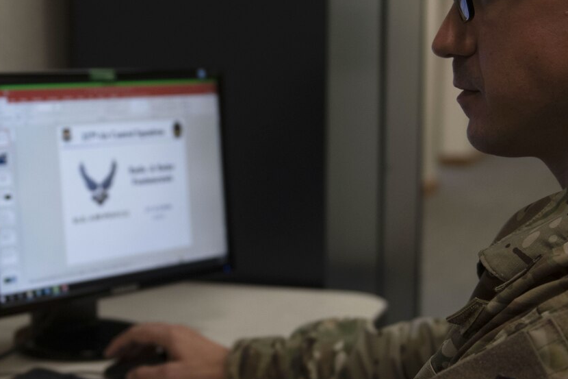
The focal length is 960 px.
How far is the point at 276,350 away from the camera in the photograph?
1.30 metres

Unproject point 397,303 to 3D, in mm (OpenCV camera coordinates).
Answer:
(309, 317, 2739)

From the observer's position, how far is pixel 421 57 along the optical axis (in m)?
3.00

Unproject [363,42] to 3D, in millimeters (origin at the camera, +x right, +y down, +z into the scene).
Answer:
(176, -335, 2252)

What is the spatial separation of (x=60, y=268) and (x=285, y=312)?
49 cm

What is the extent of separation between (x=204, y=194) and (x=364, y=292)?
0.80 m

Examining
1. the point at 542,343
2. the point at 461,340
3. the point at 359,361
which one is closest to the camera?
the point at 542,343

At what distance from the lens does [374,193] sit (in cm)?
242

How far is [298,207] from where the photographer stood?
199 centimetres

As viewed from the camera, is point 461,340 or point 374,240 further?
point 374,240

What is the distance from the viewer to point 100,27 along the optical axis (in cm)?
206

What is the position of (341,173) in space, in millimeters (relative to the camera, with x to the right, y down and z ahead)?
(119, -35, 2107)

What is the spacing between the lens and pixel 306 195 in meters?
1.98

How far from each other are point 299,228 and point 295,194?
71 mm

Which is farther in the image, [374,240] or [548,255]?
[374,240]

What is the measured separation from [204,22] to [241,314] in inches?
25.4

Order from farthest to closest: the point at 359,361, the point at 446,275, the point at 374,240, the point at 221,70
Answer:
the point at 446,275 > the point at 374,240 > the point at 221,70 > the point at 359,361

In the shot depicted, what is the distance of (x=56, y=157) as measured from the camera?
4.59 ft

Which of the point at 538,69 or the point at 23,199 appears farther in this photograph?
the point at 23,199

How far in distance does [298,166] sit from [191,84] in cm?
41

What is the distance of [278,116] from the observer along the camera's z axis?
1979 mm

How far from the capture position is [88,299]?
1.49 metres

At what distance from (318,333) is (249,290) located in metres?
0.60
